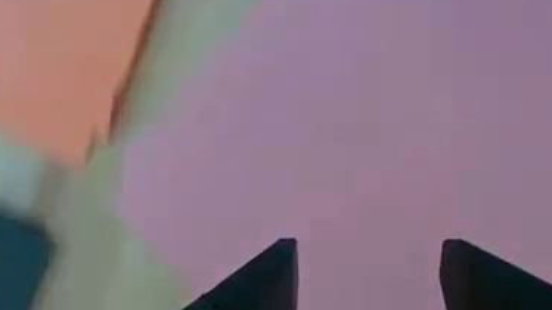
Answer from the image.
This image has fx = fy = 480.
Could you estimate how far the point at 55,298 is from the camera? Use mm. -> Approximately 229 millimetres.
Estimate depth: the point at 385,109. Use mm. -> Somewhere near 197 millimetres.
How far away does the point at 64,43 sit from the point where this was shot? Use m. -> Looks like 0.259 metres.
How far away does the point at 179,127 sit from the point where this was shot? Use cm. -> Somewhere near 22.7 centimetres.
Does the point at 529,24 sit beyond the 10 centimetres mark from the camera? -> yes
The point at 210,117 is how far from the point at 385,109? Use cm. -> That's roughly 8.0 centimetres.
